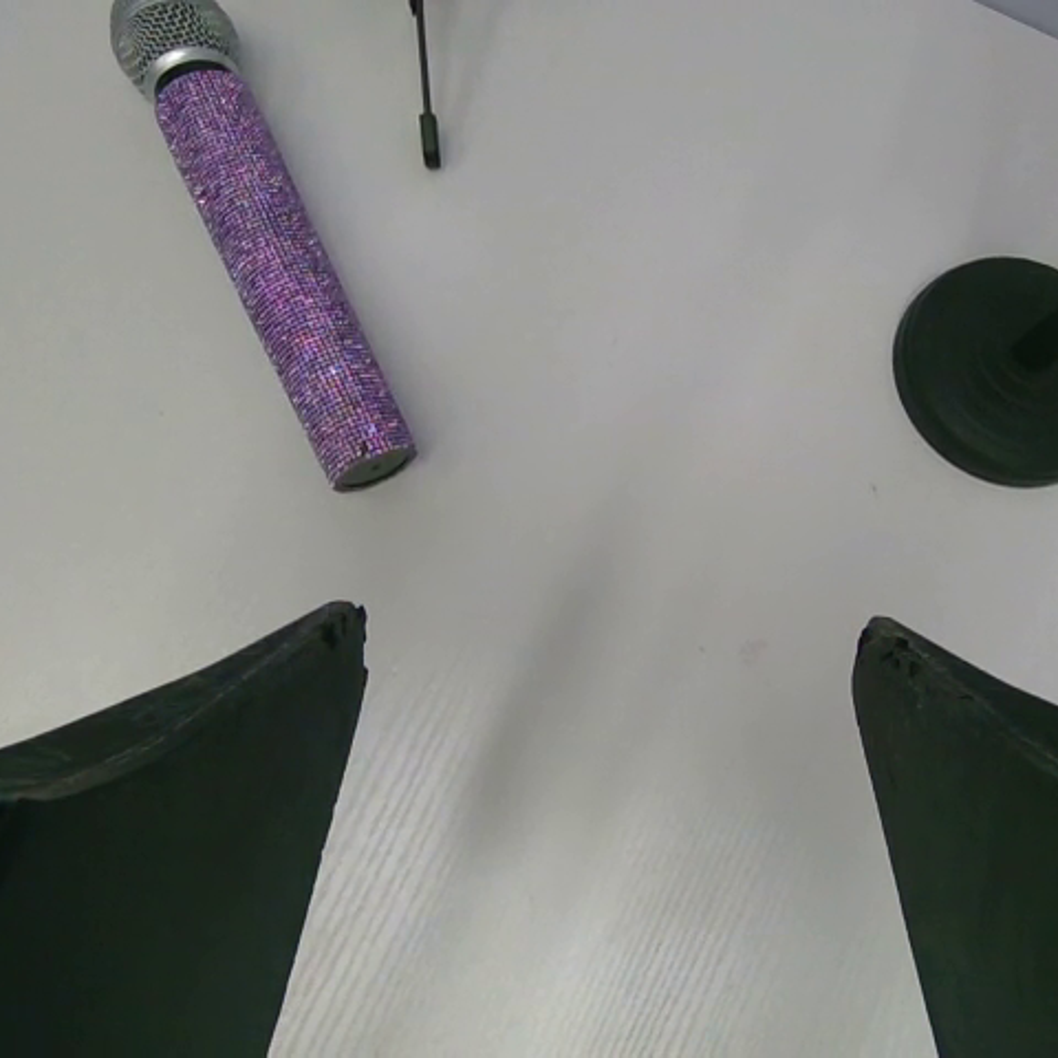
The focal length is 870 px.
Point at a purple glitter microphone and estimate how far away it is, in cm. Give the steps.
Location: (179, 45)
Edge pixels: (222, 253), (304, 211)
Size in the image = sqrt((304 - 222)**2 + (253 - 211)**2) = 92 px
Real size ~ 3.7 cm
Depth = focal length * real size / size in the image = 870 * 3.7 / 92 = 35.0 cm
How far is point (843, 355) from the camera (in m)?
0.390
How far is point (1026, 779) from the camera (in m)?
0.085
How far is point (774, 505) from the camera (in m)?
0.368
